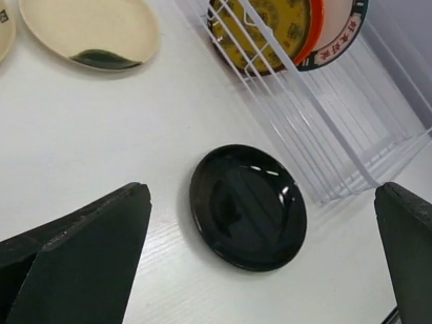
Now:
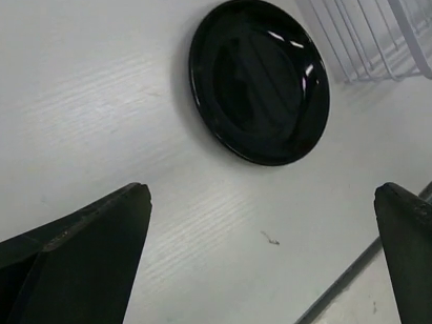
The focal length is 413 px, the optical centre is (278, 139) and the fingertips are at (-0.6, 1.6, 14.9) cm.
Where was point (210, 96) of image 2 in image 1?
[209, 222]
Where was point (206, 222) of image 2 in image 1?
out of view
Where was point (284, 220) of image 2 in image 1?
[278, 320]
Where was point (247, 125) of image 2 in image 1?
[241, 241]
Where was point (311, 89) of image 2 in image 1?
[289, 206]
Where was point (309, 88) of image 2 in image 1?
[287, 205]
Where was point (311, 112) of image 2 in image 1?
[291, 223]
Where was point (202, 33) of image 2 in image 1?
[199, 172]
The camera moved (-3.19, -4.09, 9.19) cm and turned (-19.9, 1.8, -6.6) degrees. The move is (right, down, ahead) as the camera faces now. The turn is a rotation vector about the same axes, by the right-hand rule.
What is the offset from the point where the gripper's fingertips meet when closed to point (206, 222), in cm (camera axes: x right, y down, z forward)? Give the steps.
In image 1: out of view, so can't triangulate
Estimated depth ≈ 31.9 cm
Right of the camera = (x − centre x) × depth ÷ focal length = (206 − 278) × 31.9 ÷ 413 = -5.6 cm
Down from the camera = (y − centre y) × depth ÷ focal length = (222 − 139) × 31.9 ÷ 413 = 6.4 cm
From the fingertips = (right, down, depth) − fingertips = (-5.6, 6.4, 31.9) − (-0.6, 1.6, 14.9) = (-5.0, 4.8, 17.0) cm
Between the fingers? no
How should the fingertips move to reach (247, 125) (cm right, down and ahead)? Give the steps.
In image 1: (241, 241)
Lens distortion: small
Corrected for the turn = (241, 241) rotated by (19.9, -1.8, 6.6) degrees = (226, 90)
Parallax in y = 90 − 125 = -35 px
Pixels from centre = 90 − 139 = -49 px
Depth = (focal length × move down − pixels from centre × move ahead) ÷ parallax = (413 × (-4.09) − (-49) × 9.19) ÷ (-35) = (-1689.17 − (-450.31)) ÷ (-35) = -1238.86 ÷ (-35) = 35.4 cm
Right of the camera = (x − centre x) × depth ÷ focal length = (247 − 278) × 35.4 ÷ 413 = -2.7 cm
Down from the camera = (y − centre y) × depth ÷ focal length = (125 − 139) × 35.4 ÷ 413 = -1.2 cm
From the fingertips = (right, down, depth) − fingertips = (-2.7, -1.2, 35.4) − (-0.6, 1.6, 14.9) = (-2.1, -2.8, 20.5) cm
Between the fingers? no
